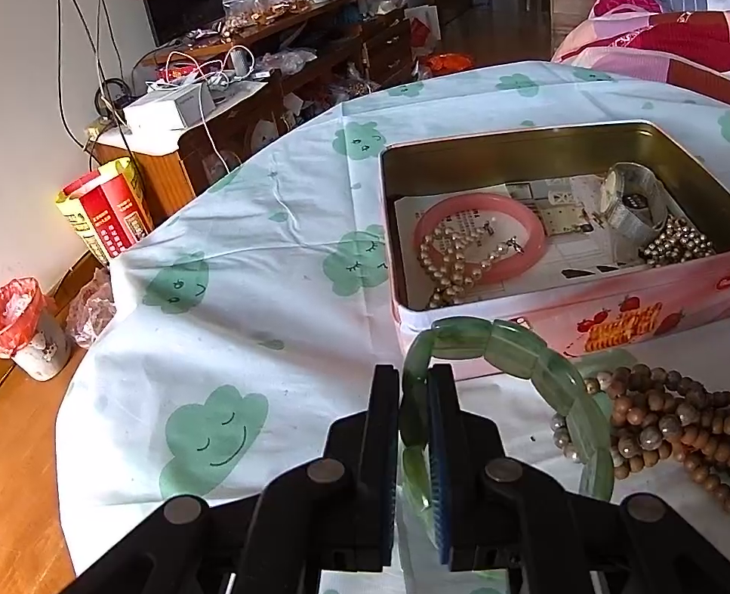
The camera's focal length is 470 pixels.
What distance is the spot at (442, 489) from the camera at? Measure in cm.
7.6
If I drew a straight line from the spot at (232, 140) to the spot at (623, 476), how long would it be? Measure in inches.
50.1
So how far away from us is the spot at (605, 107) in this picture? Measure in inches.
14.6
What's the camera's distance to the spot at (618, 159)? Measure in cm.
29.2
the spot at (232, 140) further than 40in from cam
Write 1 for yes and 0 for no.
1
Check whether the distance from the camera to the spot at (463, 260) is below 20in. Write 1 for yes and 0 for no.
1
